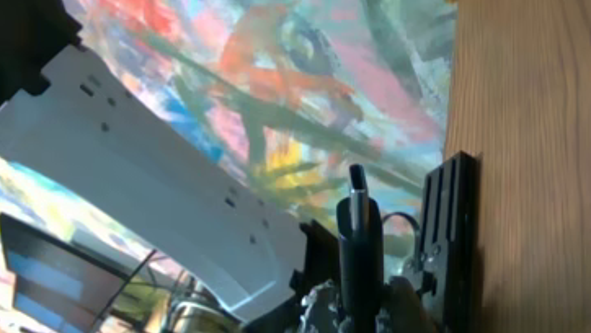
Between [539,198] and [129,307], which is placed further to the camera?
[129,307]

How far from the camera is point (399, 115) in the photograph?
3.374 feet

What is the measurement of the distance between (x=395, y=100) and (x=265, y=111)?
29.5 centimetres

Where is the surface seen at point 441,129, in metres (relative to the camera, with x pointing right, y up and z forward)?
(0.287, 0.072, 1.015)

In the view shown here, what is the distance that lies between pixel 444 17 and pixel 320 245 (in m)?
0.583

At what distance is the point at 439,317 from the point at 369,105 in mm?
658

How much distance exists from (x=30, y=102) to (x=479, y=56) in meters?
0.503

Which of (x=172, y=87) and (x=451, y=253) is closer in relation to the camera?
(x=451, y=253)

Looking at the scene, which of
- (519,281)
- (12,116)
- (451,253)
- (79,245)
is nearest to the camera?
(12,116)

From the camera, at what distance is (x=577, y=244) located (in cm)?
35.2

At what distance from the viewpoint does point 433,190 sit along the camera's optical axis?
539 millimetres

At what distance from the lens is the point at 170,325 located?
1.517m

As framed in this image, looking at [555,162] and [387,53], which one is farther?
[387,53]

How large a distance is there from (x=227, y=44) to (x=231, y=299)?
2.496 feet

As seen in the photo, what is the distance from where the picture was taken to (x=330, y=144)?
1164mm

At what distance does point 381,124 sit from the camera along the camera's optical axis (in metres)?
1.067

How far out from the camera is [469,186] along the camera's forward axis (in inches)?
19.77

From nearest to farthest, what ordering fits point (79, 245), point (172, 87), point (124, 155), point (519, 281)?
1. point (124, 155)
2. point (519, 281)
3. point (172, 87)
4. point (79, 245)

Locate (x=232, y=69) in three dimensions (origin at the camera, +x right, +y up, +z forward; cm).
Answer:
(-12.4, 19.7, 107.4)

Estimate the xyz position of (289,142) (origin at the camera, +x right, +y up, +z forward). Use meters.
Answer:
(-0.010, 0.055, 1.204)

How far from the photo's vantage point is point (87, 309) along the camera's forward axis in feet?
6.577

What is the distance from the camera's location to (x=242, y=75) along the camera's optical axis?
42.49 inches

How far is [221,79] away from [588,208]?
85.7 centimetres
